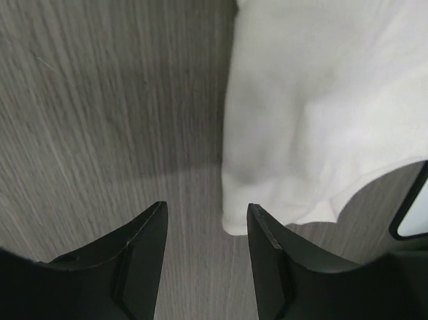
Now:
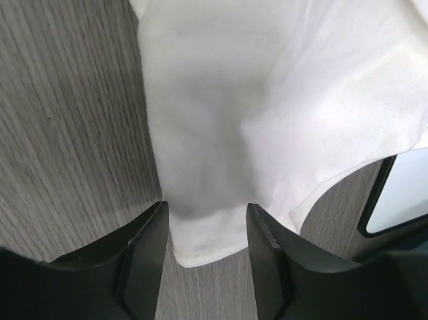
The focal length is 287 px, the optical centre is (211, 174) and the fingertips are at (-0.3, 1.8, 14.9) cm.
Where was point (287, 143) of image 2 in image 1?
[338, 131]
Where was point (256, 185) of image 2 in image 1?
[305, 166]
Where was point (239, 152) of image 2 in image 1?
[297, 132]
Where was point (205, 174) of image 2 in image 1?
[263, 149]
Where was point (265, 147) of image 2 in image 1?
[318, 131]
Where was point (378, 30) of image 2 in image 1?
out of view
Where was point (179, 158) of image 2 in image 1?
[244, 131]
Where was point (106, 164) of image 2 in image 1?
[180, 129]
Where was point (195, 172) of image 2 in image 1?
[255, 145]
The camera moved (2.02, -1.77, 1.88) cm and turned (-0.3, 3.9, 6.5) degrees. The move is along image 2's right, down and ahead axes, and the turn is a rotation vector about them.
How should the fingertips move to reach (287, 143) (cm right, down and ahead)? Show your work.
Same point in image 1: (338, 131)
Lens distortion: small
Without the rotation = (338, 131) rotated by (0.3, -3.9, -6.5) degrees = (310, 118)
Shift in y = 118 - 143 = -25 px
Pixels from centre = 118 - 174 = -56 px
Depth = (focal length * move down - pixels from centre * move ahead) / shift = (287 * (-1.77) - (-56) * 1.88) / (-25) = (-507.99 - (-105.28)) / (-25) = -402.71 / (-25) = 16.1 cm
Right of the camera = (x - centre x) * depth / focal length = (287 - 211) * 16.1 / 287 = 4.3 cm
Down from the camera = (y - centre y) * depth / focal length = (143 - 174) * 16.1 / 287 = -1.7 cm
From the fingertips = (right, down, depth) - fingertips = (4.3, -1.7, 16.1) - (-0.3, 1.8, 14.9) = (4.6, -3.5, 1.2) cm
Between the fingers? no
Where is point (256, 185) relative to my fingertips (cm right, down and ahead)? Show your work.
Same point in image 1: (305, 166)
Lens distortion: small
Without the rotation = (305, 166) rotated by (0.3, -3.9, -6.5) degrees = (282, 155)
Shift in y = 155 - 185 = -30 px
Pixels from centre = 155 - 174 = -19 px
Depth = (focal length * move down - pixels from centre * move ahead) / shift = (287 * (-1.77) - (-19) * 1.88) / (-30) = (-507.99 - (-35.72)) / (-30) = -472.27 / (-30) = 15.7 cm
Right of the camera = (x - centre x) * depth / focal length = (256 - 211) * 15.7 / 287 = 2.5 cm
Down from the camera = (y - centre y) * depth / focal length = (185 - 174) * 15.7 / 287 = 0.6 cm
From the fingertips = (right, down, depth) - fingertips = (2.5, 0.6, 15.7) - (-0.3, 1.8, 14.9) = (2.8, -1.2, 0.8) cm
Between the fingers? maybe
